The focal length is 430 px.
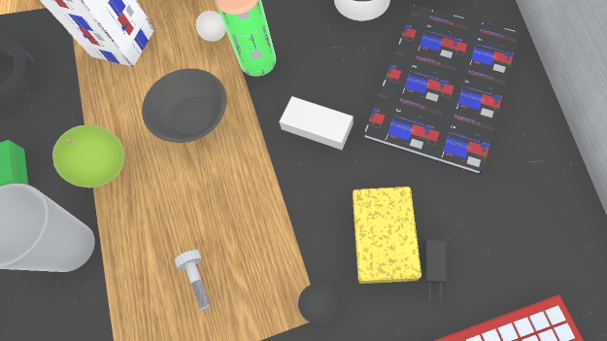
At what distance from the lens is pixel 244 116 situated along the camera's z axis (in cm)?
60.1

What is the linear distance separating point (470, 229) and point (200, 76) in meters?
0.411

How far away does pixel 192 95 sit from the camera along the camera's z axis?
61.6 cm

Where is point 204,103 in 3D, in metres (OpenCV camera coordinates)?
(-0.138, -0.094, 0.610)

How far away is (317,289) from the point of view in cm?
46.5

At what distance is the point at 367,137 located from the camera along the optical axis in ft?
1.869

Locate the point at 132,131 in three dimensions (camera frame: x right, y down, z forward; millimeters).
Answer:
(-235, -54, 609)

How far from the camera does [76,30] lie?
60.2 centimetres

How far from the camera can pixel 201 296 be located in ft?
1.625

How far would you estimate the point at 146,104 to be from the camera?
1.920ft

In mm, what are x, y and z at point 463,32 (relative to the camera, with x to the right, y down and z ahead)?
(234, -201, 607)

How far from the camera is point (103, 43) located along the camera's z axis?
24.03 inches

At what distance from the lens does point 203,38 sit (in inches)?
25.10
